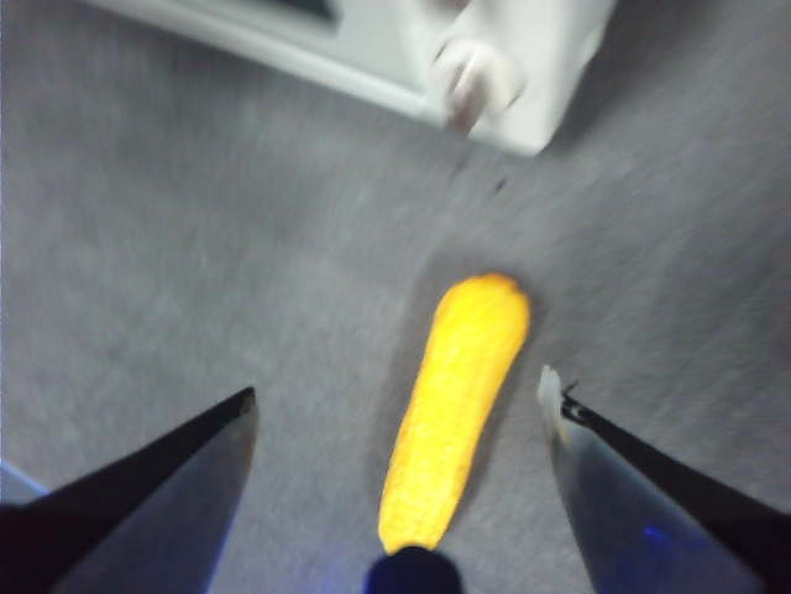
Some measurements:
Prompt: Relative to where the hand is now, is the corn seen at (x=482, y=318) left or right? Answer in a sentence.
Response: The corn seen at (x=482, y=318) is positioned to the gripper's right.

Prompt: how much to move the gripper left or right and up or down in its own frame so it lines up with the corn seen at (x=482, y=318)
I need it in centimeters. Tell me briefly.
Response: You'd move 3.7 cm right and 3.3 cm down.

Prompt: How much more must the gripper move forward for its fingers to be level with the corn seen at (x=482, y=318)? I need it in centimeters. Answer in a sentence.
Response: To be level with the corn seen at (x=482, y=318), the gripper must still advance 12.6 cm.

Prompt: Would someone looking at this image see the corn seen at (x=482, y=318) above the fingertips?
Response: Yes.

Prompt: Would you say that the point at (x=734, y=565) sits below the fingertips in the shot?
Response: Yes.

